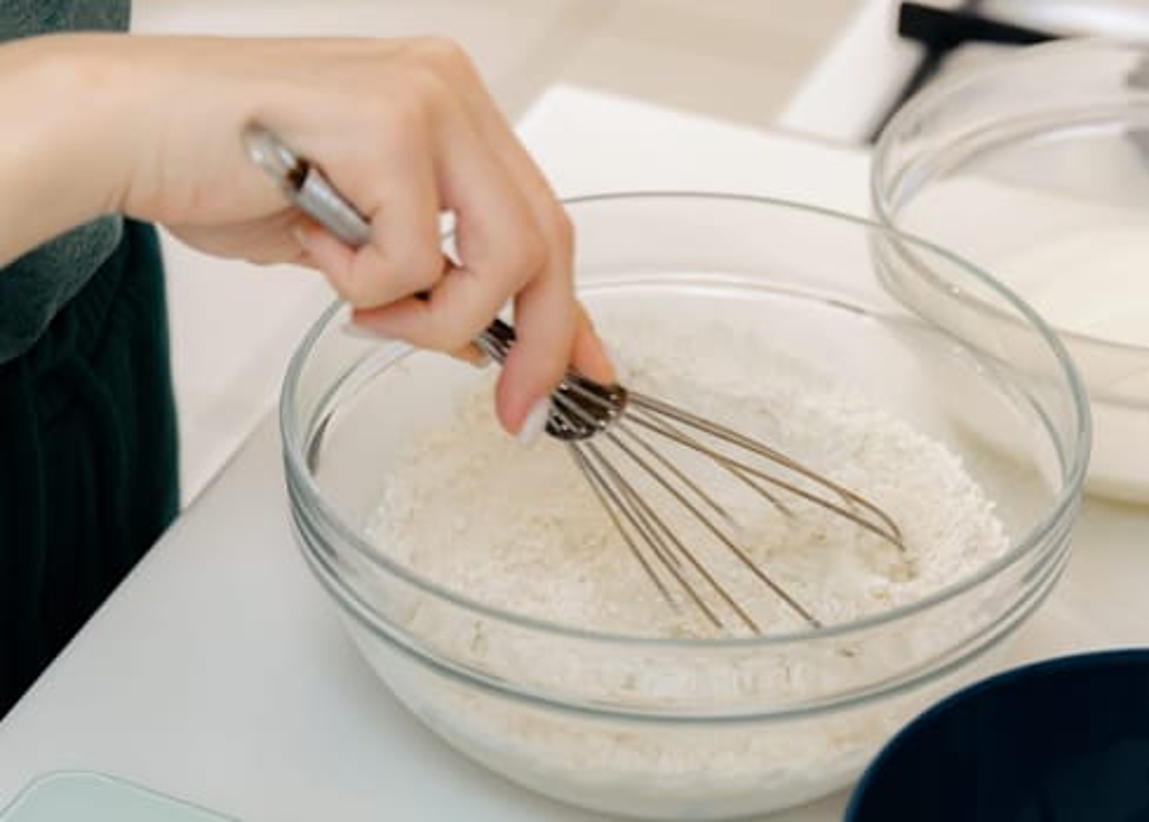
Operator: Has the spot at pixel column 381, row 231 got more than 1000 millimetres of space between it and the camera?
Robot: No
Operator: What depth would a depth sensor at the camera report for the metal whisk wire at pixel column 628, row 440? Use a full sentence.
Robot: The metal whisk wire at pixel column 628, row 440 lies at roughly 779 millimetres from the camera.
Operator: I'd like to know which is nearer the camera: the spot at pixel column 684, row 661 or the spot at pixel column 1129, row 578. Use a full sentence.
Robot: Between the spot at pixel column 684, row 661 and the spot at pixel column 1129, row 578, the lens is nearest to the spot at pixel column 684, row 661.
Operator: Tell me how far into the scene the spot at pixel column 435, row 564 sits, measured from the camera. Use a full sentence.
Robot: Looking through the camera, the spot at pixel column 435, row 564 is about 736 millimetres away.
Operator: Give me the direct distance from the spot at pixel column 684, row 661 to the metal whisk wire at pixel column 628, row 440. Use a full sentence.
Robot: Measured in 3D, the distance from the spot at pixel column 684, row 661 to the metal whisk wire at pixel column 628, row 440 is 144 millimetres.
